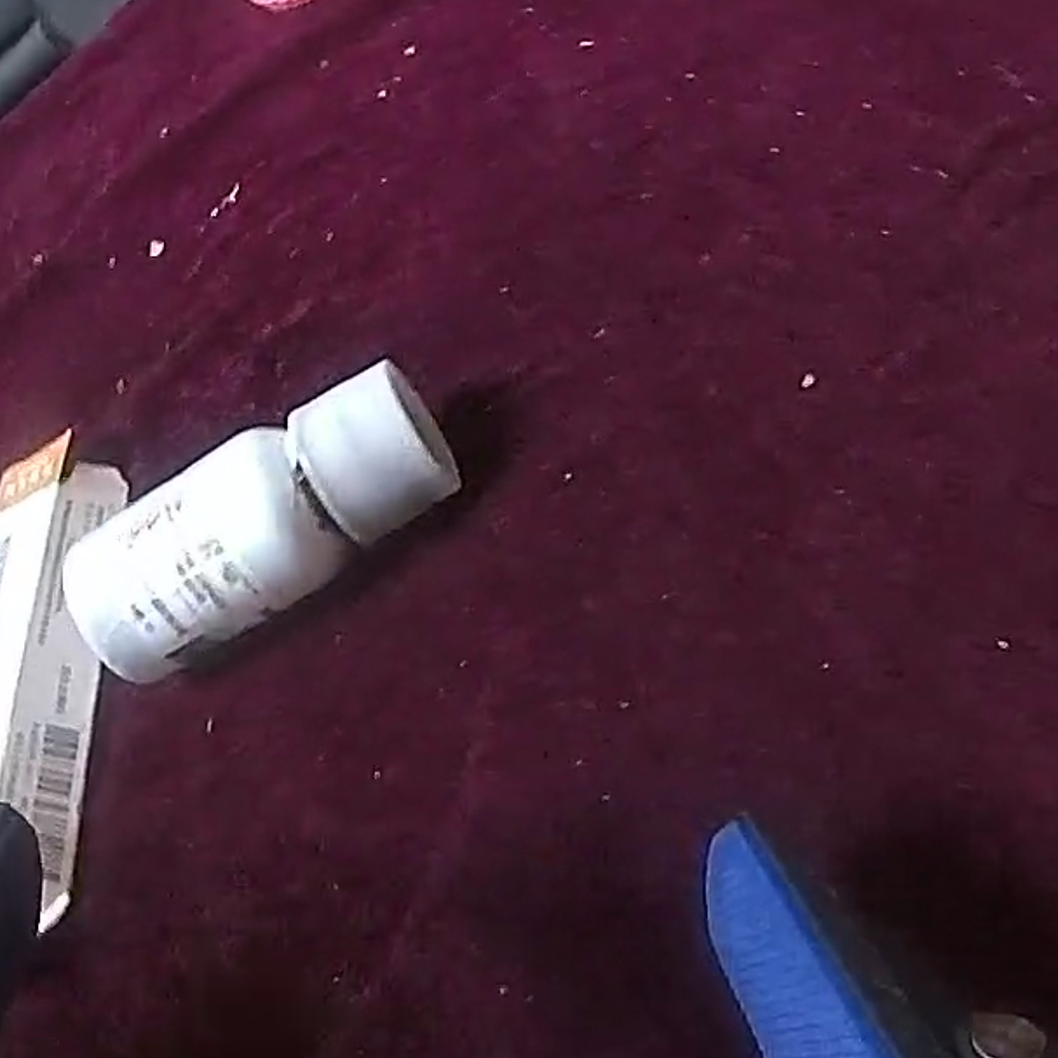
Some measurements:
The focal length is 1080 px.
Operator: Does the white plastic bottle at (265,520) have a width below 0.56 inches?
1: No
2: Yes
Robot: 1: No
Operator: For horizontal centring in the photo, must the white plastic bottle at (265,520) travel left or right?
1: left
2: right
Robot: 2: right
